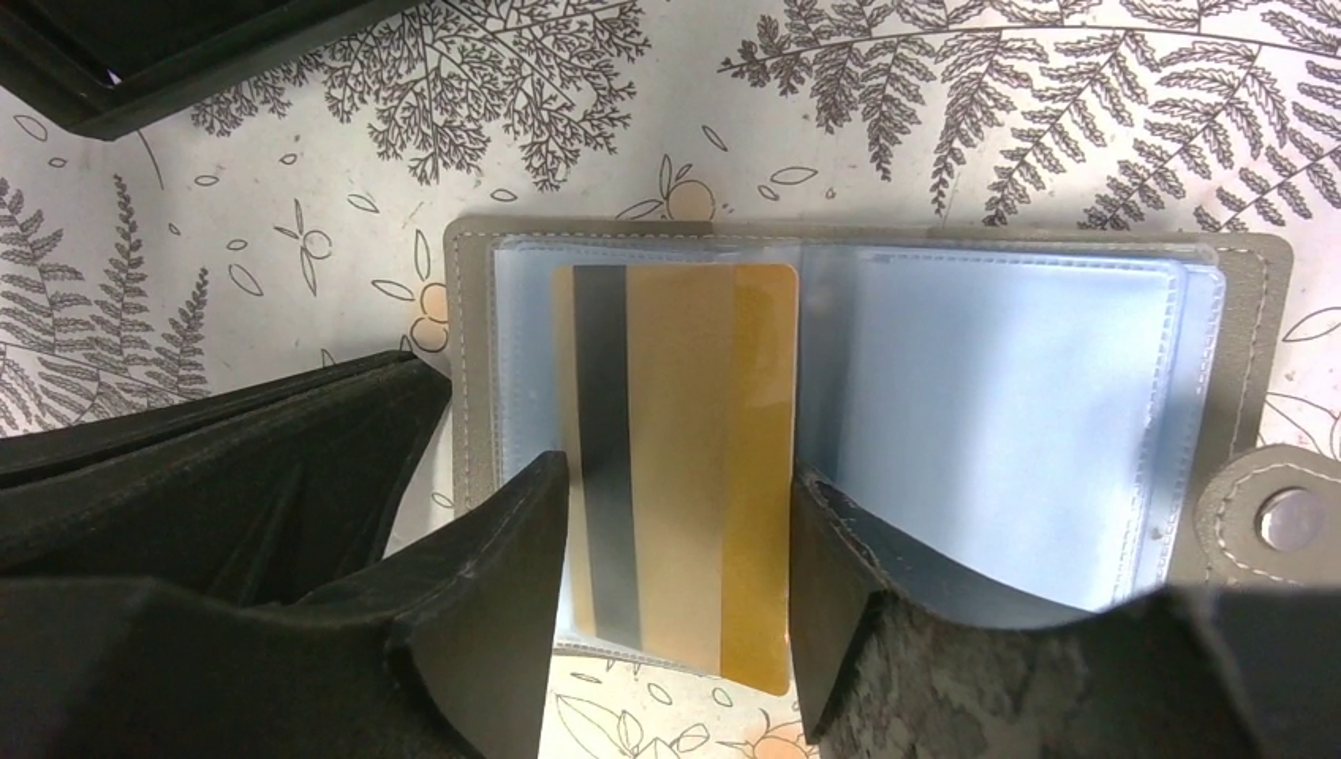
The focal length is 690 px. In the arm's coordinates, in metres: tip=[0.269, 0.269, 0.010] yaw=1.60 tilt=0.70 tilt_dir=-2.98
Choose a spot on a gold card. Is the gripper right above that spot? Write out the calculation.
Gold card: pixel (679, 396)
Where the gripper would land: (673, 471)
Gap right in the image ≈ 0.003 m
Gap up in the image ≈ 0.019 m
Image right, in the arm's axes = (cos(yaw), sin(yaw)) = (cos(1.60), sin(1.60)) = (-0.029, 1.000)
Image up, in the arm's axes = (-sin(yaw), cos(yaw)) = (-1.000, -0.029)
Move = gap right × image right + gap up × image up = 0.003 × (-0.029, 1.000) + 0.019 × (-1.000, -0.029) = (-0.019, 0.002) m
New position = tip + move = (0.269, 0.269) + (-0.019, 0.002) = (0.250, 0.271) m
Distance to move = √((-0.019)² + 0.002²) = 0.019 m
Lined up (within 0.02 m)? 0.019 < 0.02, so yes
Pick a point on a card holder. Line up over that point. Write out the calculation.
Card holder: pixel (1014, 388)
Where the gripper would land: (673, 471)
Gap right in the image ≈ 0.066 m
Gap up in the image ≈ 0.021 m
Image right, in the arm's axes = (cos(yaw), sin(yaw)) = (cos(1.60), sin(1.60)) = (-0.029, 1.000)
Image up, in the arm's axes = (-sin(yaw), cos(yaw)) = (-1.000, -0.029)
Move = gap right × image right + gap up × image up = 0.066 × (-0.029, 1.000) + 0.021 × (-1.000, -0.029) = (-0.023, 0.065) m
New position = tip + move = (0.269, 0.269) + (-0.023, 0.065) = (0.246, 0.334) m
Distance to move = √((-0.023)² + 0.065²) = 0.069 m
Lined up already (within 0.02 m)? 0.069 ≥ 0.02, so no
